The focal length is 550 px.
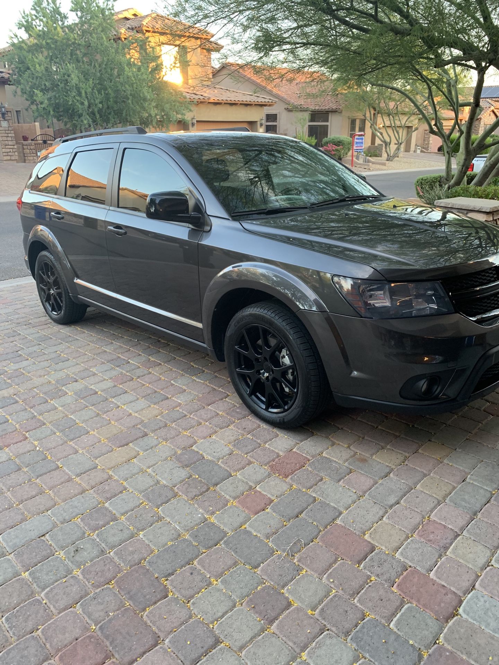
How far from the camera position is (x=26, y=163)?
29.7 meters

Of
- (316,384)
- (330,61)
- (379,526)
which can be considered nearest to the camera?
(379,526)

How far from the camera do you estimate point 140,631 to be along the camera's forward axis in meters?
2.17

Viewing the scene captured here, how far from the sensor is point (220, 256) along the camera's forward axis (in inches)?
142

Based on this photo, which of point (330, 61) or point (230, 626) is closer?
point (230, 626)

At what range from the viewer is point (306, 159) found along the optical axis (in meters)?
4.45

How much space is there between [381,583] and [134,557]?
3.65 feet

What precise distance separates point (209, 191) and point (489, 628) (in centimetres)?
292

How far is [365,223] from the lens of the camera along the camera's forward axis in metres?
3.51

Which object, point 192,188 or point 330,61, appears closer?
point 192,188

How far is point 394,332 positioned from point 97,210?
296 centimetres

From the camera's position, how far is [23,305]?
6672 millimetres

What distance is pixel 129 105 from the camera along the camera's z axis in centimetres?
2600

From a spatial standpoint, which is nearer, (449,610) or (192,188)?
(449,610)

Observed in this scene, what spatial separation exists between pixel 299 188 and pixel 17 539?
2919 mm

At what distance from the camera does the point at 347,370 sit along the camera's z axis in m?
3.07

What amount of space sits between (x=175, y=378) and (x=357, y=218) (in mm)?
1890

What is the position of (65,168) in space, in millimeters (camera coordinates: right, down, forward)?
(-1769, -1573, 5301)

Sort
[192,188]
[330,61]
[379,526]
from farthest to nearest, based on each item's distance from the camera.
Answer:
[330,61] → [192,188] → [379,526]

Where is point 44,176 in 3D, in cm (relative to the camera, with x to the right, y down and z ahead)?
(-211, -161, 568)

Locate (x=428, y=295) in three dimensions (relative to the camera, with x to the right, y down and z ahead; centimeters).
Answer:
(94, -19, 291)

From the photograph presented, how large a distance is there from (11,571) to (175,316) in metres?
2.12

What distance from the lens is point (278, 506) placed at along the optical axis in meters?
2.86
